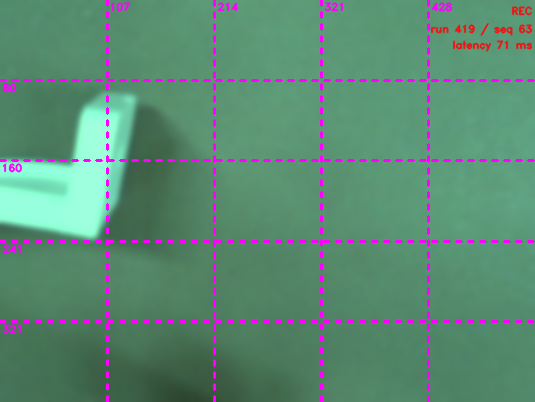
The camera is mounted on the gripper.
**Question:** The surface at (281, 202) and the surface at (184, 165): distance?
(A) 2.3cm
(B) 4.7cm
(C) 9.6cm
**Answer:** (A) 2.3cm

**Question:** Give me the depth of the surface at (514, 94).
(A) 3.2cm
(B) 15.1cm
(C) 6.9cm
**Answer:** (B) 15.1cm

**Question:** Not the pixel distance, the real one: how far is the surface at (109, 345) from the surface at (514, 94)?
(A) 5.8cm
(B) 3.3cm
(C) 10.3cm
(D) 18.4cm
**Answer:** (C) 10.3cm

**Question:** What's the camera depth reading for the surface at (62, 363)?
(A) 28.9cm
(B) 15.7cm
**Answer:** (B) 15.7cm

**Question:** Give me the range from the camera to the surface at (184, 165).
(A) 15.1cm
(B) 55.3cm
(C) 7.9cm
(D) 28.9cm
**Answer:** (A) 15.1cm

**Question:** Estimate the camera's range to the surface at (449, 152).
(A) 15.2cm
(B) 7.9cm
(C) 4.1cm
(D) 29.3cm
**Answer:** (A) 15.2cm

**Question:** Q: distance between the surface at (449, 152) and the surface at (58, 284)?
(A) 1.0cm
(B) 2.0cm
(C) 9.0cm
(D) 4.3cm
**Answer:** (C) 9.0cm

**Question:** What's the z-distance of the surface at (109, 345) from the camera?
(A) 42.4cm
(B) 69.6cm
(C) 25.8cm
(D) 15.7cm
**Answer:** (D) 15.7cm

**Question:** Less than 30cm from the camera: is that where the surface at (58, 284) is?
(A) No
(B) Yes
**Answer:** (B) Yes

